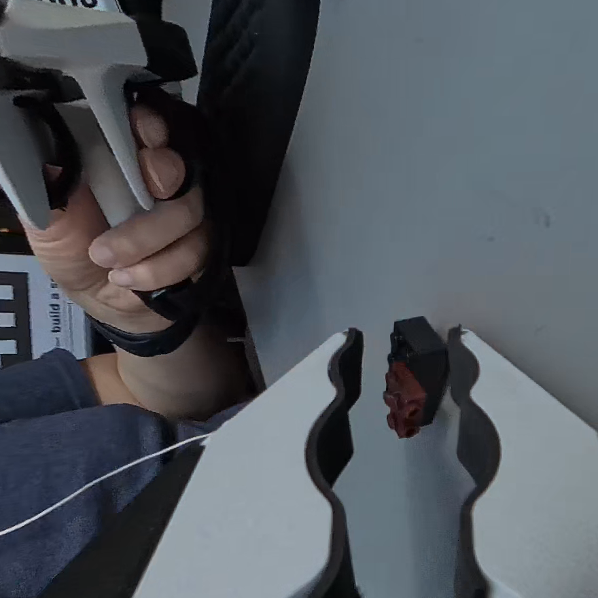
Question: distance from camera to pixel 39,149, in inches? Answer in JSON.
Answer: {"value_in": 9.2}

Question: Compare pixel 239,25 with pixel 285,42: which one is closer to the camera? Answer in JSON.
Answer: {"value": "pixel 285,42"}

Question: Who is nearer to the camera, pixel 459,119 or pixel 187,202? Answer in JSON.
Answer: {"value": "pixel 459,119"}

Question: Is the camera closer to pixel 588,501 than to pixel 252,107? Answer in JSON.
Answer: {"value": true}

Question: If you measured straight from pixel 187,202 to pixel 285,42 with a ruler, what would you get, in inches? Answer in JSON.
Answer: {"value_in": 3.3}

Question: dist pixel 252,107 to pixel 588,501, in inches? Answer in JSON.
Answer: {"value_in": 10.2}

